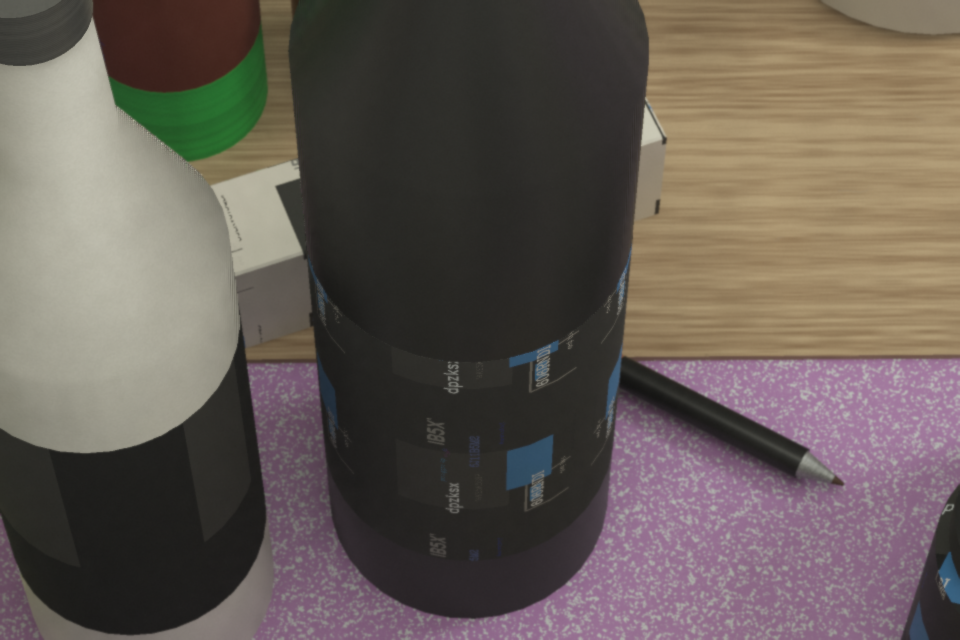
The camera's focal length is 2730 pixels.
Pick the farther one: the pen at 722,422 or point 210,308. The pen at 722,422
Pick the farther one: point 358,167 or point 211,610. Point 211,610
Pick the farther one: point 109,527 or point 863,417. Point 863,417
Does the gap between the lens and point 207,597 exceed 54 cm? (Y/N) Y
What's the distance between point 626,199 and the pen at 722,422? About 18.8 cm
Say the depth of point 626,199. About 69.0 cm
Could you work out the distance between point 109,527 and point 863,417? About 26.6 cm
